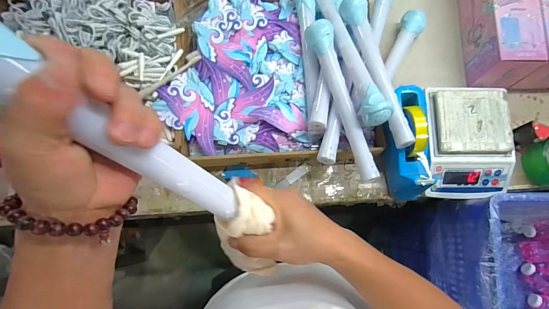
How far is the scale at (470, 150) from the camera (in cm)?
58.9
